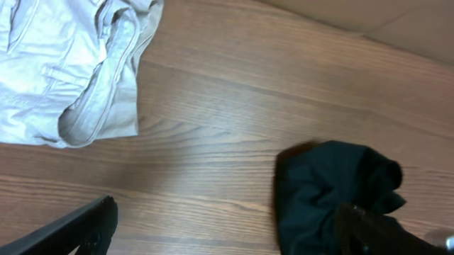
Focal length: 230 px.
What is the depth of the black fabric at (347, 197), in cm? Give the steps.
True size ≈ 20.4 cm
Edge pixels: (275, 197), (401, 197)
Size in the image = 401 - 275 = 126 px
Depth = focal length · true size / size in the image = 230 · 20.4 / 126 = 37.2 cm
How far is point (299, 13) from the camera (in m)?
0.459
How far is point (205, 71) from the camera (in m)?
0.407
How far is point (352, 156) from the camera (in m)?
0.407
